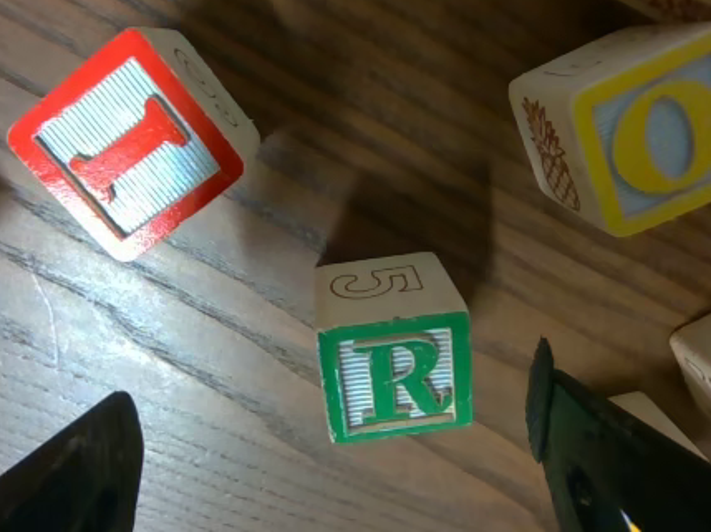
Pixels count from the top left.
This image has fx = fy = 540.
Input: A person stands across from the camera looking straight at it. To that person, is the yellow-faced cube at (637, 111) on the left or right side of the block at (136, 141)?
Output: Left
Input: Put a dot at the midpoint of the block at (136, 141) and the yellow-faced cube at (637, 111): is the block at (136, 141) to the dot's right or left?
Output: Left
